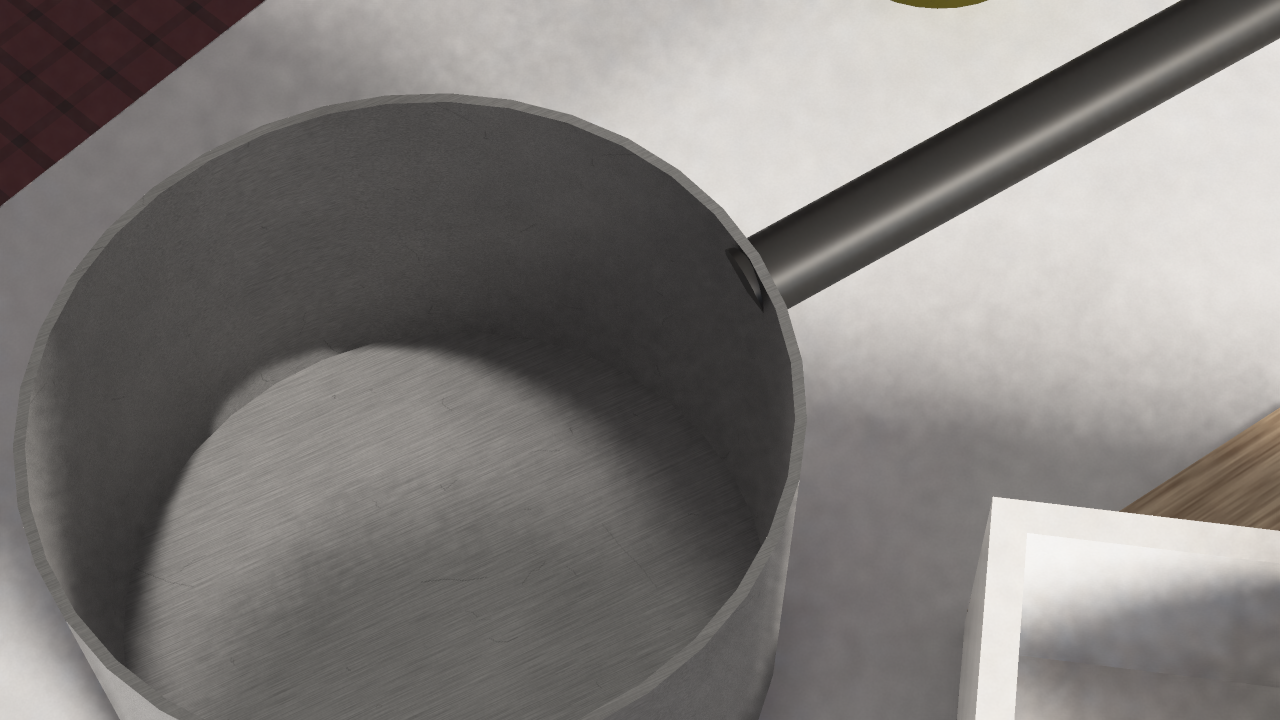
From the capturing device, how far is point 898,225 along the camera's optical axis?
63.9cm

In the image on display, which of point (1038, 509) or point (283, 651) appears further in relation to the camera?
point (283, 651)

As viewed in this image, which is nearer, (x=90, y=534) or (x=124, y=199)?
(x=90, y=534)

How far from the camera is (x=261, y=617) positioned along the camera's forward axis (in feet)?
2.312

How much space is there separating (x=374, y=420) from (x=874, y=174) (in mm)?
186

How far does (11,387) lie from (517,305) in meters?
0.160

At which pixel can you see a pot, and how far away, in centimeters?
(475, 402), 74.3 centimeters

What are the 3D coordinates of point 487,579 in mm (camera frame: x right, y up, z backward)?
(-45, -64, -710)

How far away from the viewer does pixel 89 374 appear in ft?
2.151

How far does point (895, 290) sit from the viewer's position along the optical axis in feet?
2.519

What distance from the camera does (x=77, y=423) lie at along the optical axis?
2.144 feet

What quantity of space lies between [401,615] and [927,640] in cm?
15.3

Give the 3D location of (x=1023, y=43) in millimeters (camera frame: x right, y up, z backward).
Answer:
(130, 107, -821)

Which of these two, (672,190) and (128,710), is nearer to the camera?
(128,710)

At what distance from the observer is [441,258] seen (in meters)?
0.724

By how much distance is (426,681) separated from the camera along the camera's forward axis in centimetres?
69.3

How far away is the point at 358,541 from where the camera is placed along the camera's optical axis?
71.8cm

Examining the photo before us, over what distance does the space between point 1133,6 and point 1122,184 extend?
0.076 metres
